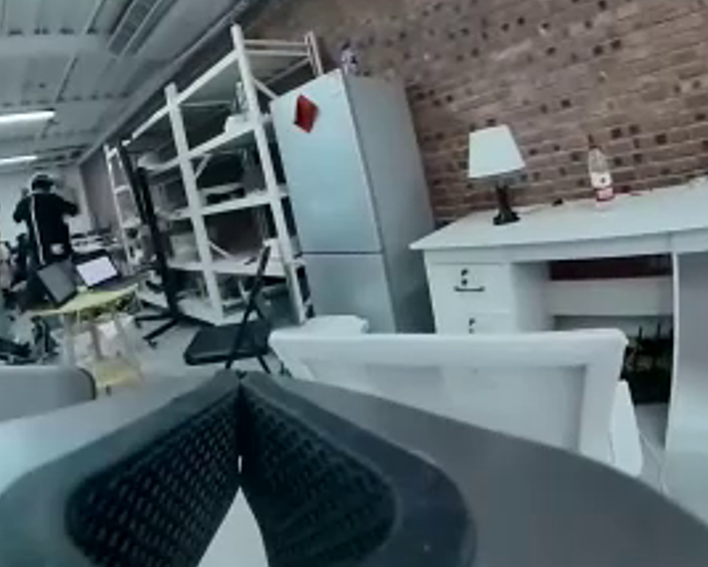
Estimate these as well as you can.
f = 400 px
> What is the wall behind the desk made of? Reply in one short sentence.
The wall behind the desk is made of brick.
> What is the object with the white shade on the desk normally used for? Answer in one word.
Lighting
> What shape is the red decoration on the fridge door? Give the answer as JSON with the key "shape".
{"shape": "diamond"}
> I want to know how far the point at (558,78) is from the point at (383,311). Answer in metres.
About 1.30 metres.
> Measure the straight-line distance from the chair at pixel (475,385) to the point at (361,9). Answer in metres.
About 2.26 metres.
> Kindly provide the distance between the point at (433,345) and the point at (54,46). Answer in metres.
About 3.84 metres.
> What's the depth to the point at (552,266) (metres)?
About 1.73 metres.
